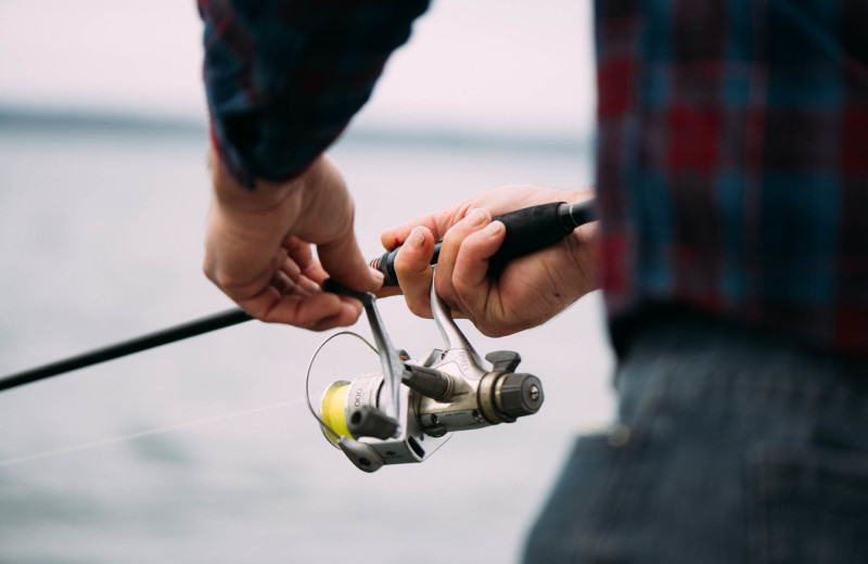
**what is distance of the yellow spool located at x=335, y=410 to the camera
In meters, please. Return JSON.**
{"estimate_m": 0.817}

**Which is farther away in this picture, pixel x=254, y=210 or pixel x=725, y=335? Return JSON.**
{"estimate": "pixel x=254, y=210"}

**What is the distance between the yellow spool located at x=335, y=410 and pixel x=725, y=335, measured point to point in meters? Return JSON.**
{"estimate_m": 0.336}

**I want to know how far pixel x=743, y=219 is from pixel x=828, y=449. In meters, please. Return JSON.**
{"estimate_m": 0.084}

**distance camera pixel x=828, y=449
In meters, please. Return JSON.**
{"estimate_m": 0.504}

**what is distance of pixel x=743, y=219 to the camera
In meters, please. Return JSON.**
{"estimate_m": 0.519}

